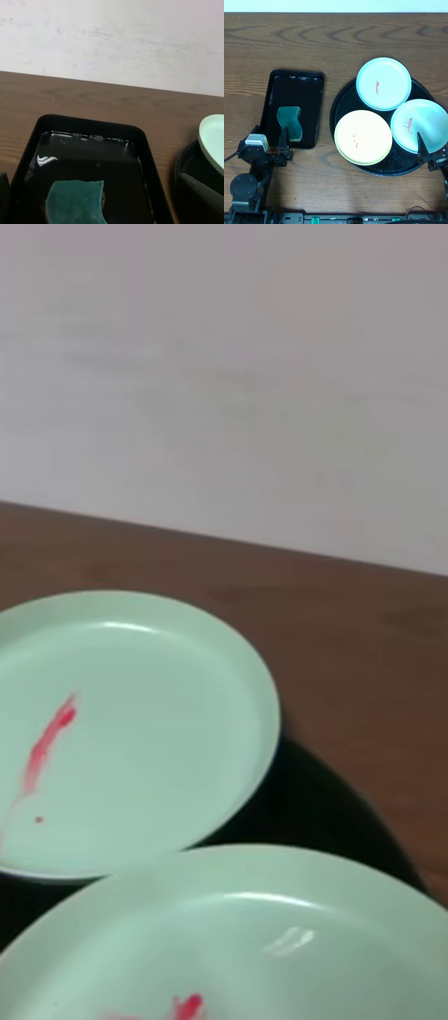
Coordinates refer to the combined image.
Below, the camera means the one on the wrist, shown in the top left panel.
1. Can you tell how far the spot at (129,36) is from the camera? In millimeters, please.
541 mm
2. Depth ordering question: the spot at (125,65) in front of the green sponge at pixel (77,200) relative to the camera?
No
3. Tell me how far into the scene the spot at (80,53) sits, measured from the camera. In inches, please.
21.3 in
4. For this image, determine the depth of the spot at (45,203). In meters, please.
0.241 m
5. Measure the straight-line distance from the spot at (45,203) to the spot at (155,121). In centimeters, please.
31.4 cm
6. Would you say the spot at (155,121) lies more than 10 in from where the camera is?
Yes
